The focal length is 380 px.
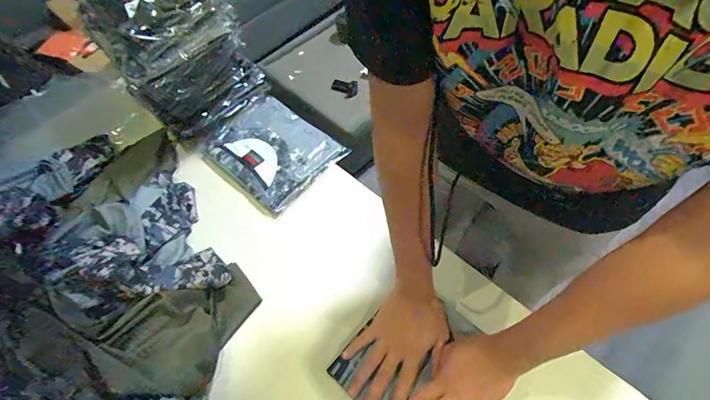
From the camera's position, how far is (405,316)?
1.806 ft

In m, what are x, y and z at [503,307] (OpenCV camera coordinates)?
(0.230, 0.165, 0.587)

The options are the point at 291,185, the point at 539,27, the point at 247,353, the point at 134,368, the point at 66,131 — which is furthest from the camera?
the point at 66,131

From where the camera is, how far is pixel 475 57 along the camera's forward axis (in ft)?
1.012

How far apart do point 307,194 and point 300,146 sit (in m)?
0.095

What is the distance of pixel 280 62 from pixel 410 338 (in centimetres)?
135.6

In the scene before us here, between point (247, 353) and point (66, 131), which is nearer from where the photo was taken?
point (247, 353)

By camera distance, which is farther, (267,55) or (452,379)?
(267,55)

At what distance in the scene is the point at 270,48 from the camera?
69.29 inches

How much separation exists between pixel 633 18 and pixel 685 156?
0.118 m

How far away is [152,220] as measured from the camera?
644mm

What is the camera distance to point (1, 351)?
0.479m

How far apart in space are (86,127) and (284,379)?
2.688 ft

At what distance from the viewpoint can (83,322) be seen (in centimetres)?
51.5

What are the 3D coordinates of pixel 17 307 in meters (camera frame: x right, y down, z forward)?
(-0.466, 0.148, 0.524)

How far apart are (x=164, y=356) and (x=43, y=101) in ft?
2.147

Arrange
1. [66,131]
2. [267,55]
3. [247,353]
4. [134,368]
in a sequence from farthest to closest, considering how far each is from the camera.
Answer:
[267,55] → [66,131] → [247,353] → [134,368]

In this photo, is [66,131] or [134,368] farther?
[66,131]

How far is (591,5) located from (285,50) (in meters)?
1.606

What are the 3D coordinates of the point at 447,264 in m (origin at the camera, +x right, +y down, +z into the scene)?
(0.150, 0.104, 0.617)

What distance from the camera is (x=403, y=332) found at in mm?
545

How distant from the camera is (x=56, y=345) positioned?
0.482m

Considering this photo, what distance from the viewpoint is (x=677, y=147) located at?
0.903 feet
